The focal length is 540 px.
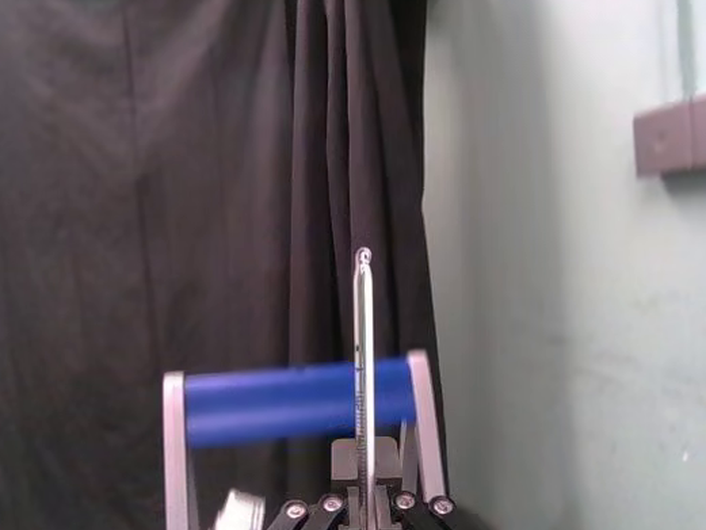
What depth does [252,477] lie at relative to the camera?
1155 mm

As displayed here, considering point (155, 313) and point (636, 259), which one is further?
point (155, 313)

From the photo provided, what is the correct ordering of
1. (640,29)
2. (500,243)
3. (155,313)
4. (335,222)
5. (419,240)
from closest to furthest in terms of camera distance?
(640,29) → (419,240) → (335,222) → (500,243) → (155,313)

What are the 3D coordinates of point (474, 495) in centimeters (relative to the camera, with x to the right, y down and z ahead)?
(30.3, 57.5, 134.2)

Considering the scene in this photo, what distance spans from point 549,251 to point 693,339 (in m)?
0.310

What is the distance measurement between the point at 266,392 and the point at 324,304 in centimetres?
53.6

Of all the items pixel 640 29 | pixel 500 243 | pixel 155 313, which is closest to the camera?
pixel 640 29

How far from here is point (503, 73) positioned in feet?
3.608

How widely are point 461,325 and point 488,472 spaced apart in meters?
0.351

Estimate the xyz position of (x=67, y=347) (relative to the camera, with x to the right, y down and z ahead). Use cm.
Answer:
(-69.1, 20.0, 125.7)

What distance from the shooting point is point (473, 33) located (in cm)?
119.1

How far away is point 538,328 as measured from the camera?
105.7cm

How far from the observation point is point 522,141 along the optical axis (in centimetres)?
106.4

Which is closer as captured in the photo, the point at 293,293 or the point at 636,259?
the point at 636,259

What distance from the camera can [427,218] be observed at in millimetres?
1474

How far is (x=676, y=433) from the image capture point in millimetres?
779

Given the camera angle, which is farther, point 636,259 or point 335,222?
point 335,222

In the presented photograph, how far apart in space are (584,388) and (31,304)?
1.232 meters

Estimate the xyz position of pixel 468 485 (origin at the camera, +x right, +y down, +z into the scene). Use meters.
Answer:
(0.293, 0.566, 1.376)

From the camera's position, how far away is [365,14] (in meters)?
0.972

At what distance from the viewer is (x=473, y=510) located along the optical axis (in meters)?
1.355

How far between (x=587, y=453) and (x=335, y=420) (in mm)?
587

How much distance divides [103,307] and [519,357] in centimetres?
95.5
